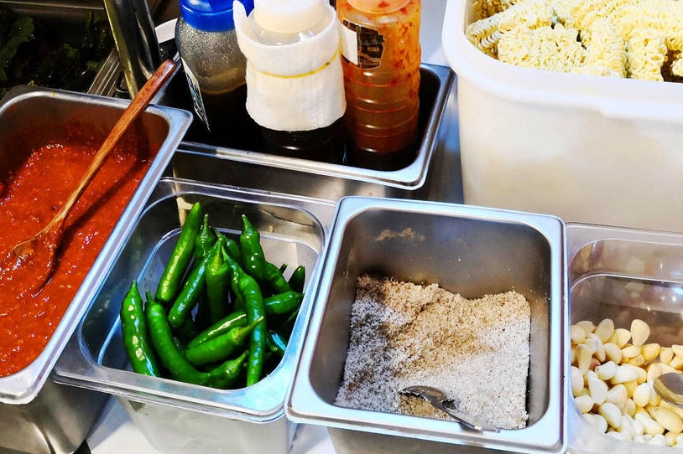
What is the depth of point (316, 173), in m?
0.707
